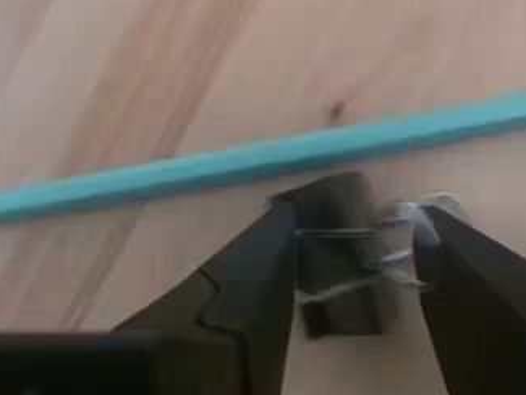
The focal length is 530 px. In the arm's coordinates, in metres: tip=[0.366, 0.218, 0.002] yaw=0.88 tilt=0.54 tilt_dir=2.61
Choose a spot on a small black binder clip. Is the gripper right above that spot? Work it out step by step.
Small black binder clip: at (337, 277)
Where the gripper would land: (355, 245)
Error right in the picture ~ -0.004 m
Error up in the picture ~ -0.007 m
Picture right, in the arm's axes = (cos(yaw), sin(yaw)) = (cos(0.88), sin(0.88)) = (0.637, 0.771)
Picture up, in the arm's axes = (-sin(yaw), cos(yaw)) = (-0.771, 0.637)
Move = error right * picture right + error up * picture up = -0.004 * (0.637, 0.771) + (-0.007) * (-0.771, 0.637) = (0.003, -0.008) m
Target = tip + move = (0.366, 0.218) + (0.003, -0.008) = (0.369, 0.210) m
Distance to move = sqrt(0.003**2 + (-0.008)**2) = 0.009 m
Lined up (within 0.02 m)? 0.009 < 0.02, so yes
